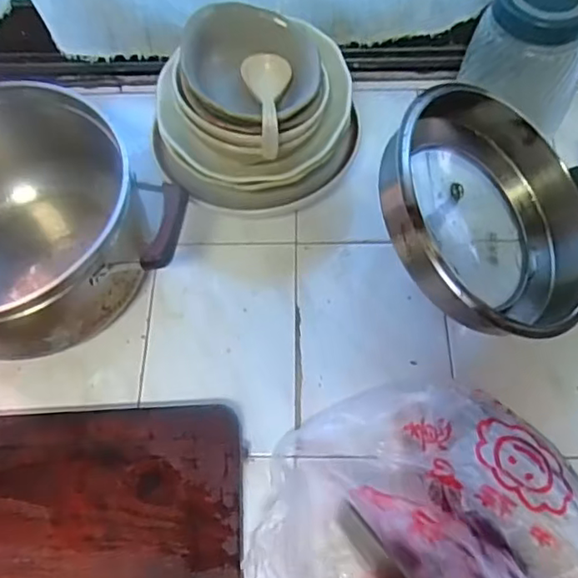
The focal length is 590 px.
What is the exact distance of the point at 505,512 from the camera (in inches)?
17.89

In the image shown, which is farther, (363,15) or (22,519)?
(363,15)

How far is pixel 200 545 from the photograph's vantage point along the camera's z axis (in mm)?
483

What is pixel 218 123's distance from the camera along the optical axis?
1.762 feet

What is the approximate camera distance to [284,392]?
56.3 centimetres

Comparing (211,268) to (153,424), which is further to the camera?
(211,268)

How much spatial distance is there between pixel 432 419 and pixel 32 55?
24.62 inches

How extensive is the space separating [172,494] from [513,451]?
0.925 feet

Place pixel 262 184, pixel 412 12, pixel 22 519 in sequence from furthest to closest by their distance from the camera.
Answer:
pixel 412 12, pixel 262 184, pixel 22 519

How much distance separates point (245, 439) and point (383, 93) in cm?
44.9

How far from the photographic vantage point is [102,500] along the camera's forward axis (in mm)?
501

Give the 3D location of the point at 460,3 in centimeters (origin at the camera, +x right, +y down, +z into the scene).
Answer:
(18.2, -30.2, 62.2)

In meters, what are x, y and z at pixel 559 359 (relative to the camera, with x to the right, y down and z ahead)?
(0.256, 0.067, 0.562)

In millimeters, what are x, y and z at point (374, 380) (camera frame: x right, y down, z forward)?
(81, 87, 561)

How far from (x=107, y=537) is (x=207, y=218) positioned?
0.329 m

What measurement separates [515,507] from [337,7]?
1.710 feet

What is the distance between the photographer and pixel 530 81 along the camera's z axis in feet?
1.973

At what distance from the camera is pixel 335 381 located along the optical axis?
0.563 m

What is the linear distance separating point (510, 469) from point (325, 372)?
0.181 meters

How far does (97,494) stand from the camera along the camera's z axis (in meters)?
0.503

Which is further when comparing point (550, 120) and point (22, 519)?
point (550, 120)

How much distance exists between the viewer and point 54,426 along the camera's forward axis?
0.529 m

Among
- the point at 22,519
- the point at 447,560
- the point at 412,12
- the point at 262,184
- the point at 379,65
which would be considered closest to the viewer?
the point at 447,560
